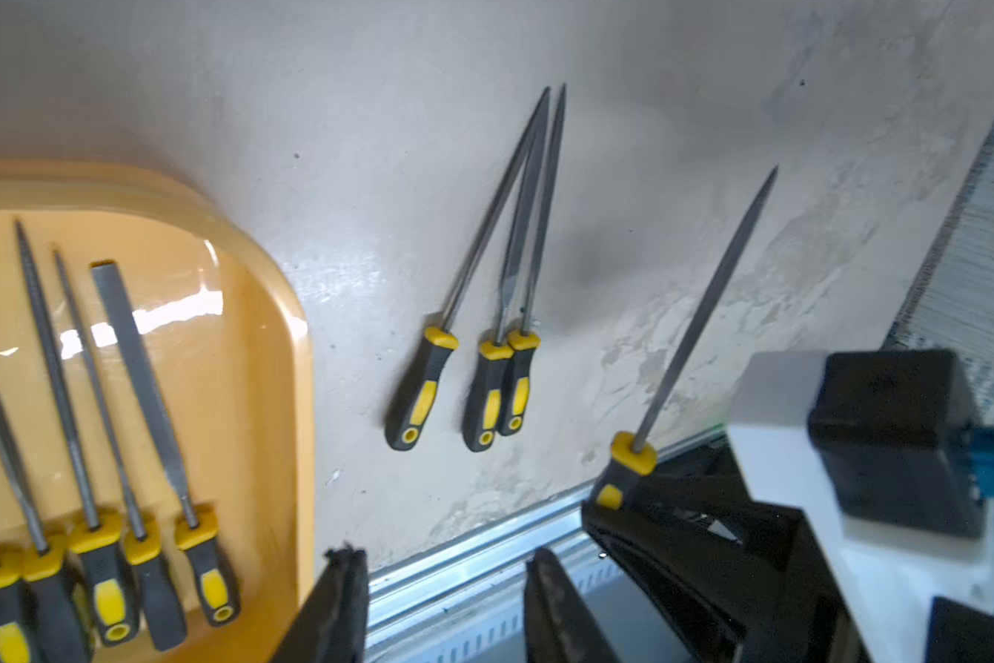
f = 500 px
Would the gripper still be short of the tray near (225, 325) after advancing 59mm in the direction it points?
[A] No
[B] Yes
B
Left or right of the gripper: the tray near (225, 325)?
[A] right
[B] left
B
